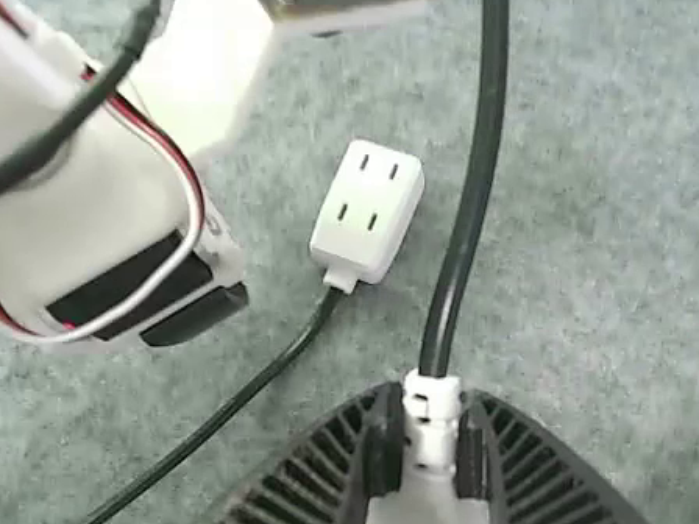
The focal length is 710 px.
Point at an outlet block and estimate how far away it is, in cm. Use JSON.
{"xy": [370, 209], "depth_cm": 27.3}
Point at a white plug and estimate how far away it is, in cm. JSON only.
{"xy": [423, 504], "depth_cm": 13.0}
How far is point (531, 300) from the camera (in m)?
0.267
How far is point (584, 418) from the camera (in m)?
0.246
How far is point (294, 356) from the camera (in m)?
0.258
